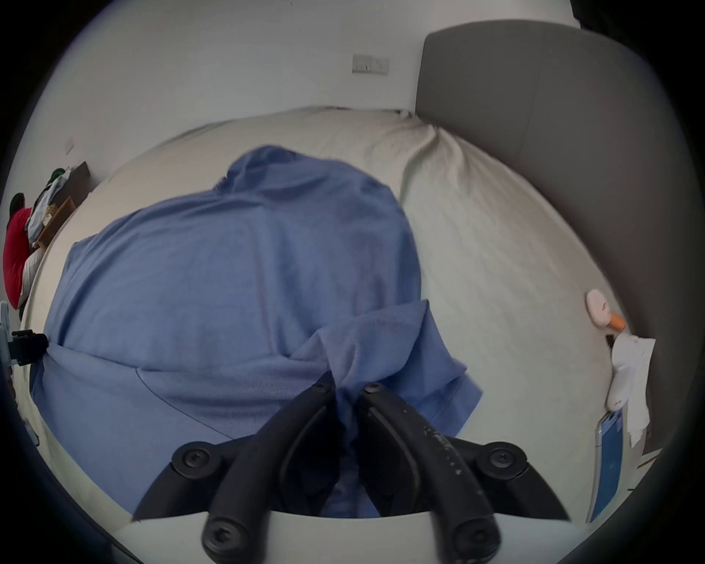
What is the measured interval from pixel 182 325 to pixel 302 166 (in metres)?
0.217

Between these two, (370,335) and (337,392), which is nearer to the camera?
(337,392)

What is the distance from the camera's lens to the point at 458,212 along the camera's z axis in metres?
0.235

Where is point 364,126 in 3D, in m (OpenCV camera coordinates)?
(0.035, -0.469, 0.512)

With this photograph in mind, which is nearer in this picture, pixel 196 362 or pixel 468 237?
pixel 196 362

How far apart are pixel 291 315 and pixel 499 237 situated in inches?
9.69

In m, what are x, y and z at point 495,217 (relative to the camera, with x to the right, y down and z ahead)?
(0.201, -0.092, 0.241)

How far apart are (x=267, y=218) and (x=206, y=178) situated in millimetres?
230

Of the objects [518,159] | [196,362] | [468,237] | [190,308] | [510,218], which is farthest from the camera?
[518,159]

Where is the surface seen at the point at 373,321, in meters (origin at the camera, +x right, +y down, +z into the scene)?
(0.012, 0.022, 0.115)

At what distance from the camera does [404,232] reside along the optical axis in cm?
16.3

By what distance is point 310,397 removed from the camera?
0.079 m

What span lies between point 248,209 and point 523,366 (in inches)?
12.05

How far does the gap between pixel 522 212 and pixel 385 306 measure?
0.331 m

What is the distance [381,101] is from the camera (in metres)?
0.799

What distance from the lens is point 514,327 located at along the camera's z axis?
0.140 meters

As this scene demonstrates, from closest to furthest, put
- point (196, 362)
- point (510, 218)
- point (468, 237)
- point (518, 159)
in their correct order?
point (196, 362), point (468, 237), point (510, 218), point (518, 159)

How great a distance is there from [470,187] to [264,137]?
501 millimetres

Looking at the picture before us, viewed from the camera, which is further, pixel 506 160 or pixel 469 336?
pixel 506 160

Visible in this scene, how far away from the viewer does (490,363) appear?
0.123m

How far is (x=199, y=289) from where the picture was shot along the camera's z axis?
147mm

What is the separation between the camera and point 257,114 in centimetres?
75.0

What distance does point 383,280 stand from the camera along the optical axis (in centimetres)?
14.0
